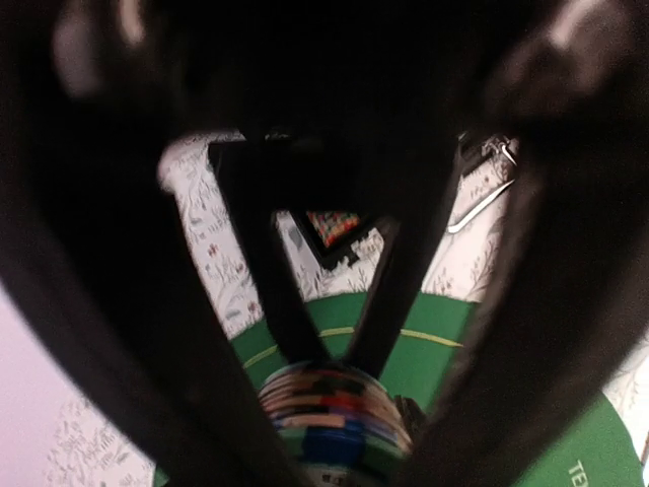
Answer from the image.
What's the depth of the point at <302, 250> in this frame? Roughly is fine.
36 centimeters
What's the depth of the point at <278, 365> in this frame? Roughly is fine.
31 centimeters
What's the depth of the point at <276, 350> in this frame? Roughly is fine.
31 centimeters
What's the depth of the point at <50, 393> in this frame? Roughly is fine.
43 centimeters
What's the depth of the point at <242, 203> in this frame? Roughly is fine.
8 centimeters
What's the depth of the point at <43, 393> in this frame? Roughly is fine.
42 centimeters
